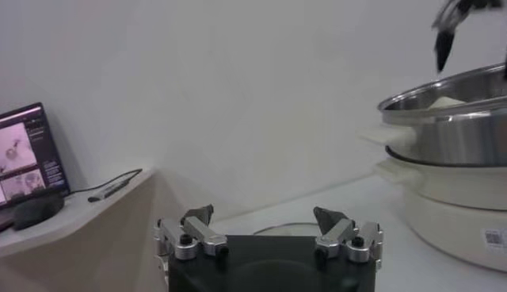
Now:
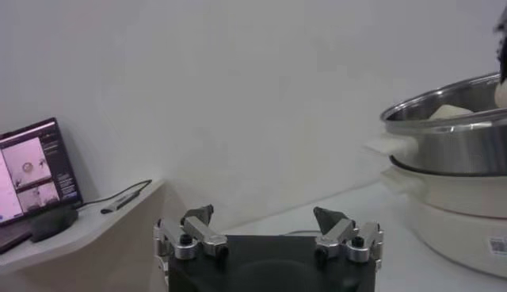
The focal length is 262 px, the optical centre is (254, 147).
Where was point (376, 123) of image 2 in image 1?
[373, 114]
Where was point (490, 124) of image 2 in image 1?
[489, 113]
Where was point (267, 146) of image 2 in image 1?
[261, 137]
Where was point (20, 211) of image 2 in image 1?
[3, 199]
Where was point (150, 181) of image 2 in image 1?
[141, 170]
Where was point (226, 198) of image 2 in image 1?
[218, 189]
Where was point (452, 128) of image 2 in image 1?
[451, 118]
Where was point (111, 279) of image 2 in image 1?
[99, 270]
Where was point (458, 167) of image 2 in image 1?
[456, 157]
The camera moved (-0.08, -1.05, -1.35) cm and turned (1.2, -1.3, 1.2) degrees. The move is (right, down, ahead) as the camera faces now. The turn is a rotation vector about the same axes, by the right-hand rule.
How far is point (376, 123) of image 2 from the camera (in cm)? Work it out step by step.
In image 1: (373, 114)
Lens distortion: small
With the camera's turn undone = (373, 114) rotated by (-1.2, 1.3, -1.2) degrees = (379, 117)
Disparity in y = 117 - 123 = -6 px, too small to triangulate
Estimated depth: about 71.0 cm
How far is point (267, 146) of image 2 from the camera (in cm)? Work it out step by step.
In image 1: (261, 137)
Lens distortion: small
With the camera's turn undone = (261, 137) rotated by (-1.2, 1.3, -1.2) degrees = (267, 142)
Disparity in y = 142 - 146 = -4 px, too small to triangulate
Estimated depth: about 72.1 cm
